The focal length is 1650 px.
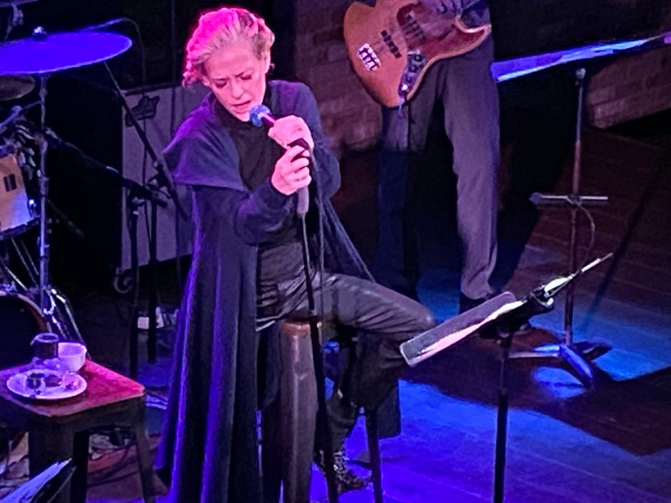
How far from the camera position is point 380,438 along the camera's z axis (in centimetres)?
547

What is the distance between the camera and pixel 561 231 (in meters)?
7.93

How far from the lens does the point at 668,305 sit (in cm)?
703

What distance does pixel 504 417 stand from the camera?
4210 millimetres

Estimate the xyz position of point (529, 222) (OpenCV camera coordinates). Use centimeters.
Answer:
(94, -14, 804)

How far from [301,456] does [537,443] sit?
1.64 meters

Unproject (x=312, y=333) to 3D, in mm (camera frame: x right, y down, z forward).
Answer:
(-59, 208, 4173)

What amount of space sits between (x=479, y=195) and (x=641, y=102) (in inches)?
141

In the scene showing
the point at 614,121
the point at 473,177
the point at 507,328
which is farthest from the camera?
the point at 614,121

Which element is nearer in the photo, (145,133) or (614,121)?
(145,133)

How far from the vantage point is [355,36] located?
6481 mm

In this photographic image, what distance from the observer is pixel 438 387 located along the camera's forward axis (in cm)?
628

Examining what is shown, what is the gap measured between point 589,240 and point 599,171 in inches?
40.6

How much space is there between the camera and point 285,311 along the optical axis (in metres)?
4.60

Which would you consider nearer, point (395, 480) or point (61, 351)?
point (61, 351)

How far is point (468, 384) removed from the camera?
6312 mm

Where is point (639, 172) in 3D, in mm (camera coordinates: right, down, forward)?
(1590, -415, 8681)

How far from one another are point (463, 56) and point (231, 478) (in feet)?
8.46

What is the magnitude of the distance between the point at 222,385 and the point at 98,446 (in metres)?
1.44

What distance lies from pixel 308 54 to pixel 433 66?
1658mm

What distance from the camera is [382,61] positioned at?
21.2ft

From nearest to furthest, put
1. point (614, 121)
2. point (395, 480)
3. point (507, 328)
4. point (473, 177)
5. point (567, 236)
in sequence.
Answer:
1. point (507, 328)
2. point (395, 480)
3. point (473, 177)
4. point (567, 236)
5. point (614, 121)

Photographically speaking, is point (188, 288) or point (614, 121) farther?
point (614, 121)
